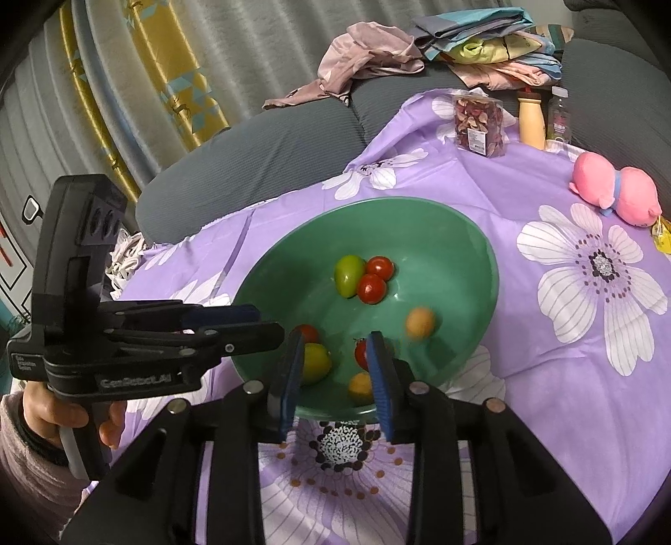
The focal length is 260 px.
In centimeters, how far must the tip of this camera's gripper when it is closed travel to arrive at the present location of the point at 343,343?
10.9

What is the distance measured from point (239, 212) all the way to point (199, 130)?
1.984ft

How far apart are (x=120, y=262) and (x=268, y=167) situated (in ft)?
2.124

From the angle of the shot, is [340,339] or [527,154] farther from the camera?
[527,154]

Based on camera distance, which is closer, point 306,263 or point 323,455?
point 323,455

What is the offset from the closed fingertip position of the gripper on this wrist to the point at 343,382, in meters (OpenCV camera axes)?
(0.004, 0.054, 0.073)

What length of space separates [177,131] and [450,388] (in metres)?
1.303

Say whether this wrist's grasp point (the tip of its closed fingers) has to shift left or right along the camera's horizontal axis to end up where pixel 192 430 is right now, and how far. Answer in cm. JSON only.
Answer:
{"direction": "left", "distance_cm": 4.6}

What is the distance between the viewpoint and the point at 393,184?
408 millimetres

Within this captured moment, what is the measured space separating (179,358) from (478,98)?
0.569 metres

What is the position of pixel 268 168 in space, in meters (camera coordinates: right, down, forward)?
(-0.170, -0.261, 0.583)

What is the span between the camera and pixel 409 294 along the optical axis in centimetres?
24.6

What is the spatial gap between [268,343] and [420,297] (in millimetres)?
153

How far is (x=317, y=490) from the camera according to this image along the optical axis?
0.117 m

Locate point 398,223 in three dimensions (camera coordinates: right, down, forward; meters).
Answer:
(0.060, -0.050, 0.248)

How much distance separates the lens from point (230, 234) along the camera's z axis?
1.680ft

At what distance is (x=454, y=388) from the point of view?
165mm

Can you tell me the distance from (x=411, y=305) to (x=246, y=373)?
0.159 metres

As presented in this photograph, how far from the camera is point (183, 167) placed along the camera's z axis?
2.048 ft

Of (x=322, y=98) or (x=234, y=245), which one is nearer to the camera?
(x=234, y=245)

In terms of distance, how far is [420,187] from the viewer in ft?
1.232

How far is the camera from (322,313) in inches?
10.49

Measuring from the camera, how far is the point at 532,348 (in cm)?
16.1

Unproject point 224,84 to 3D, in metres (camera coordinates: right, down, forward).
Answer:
(-0.458, -0.768, 0.758)

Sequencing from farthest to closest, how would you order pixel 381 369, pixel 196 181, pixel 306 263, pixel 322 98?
pixel 196 181 → pixel 322 98 → pixel 306 263 → pixel 381 369

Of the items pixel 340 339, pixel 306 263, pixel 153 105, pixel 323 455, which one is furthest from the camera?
pixel 153 105

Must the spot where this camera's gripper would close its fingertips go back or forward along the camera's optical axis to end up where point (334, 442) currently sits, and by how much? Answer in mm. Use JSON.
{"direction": "forward", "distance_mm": 36}
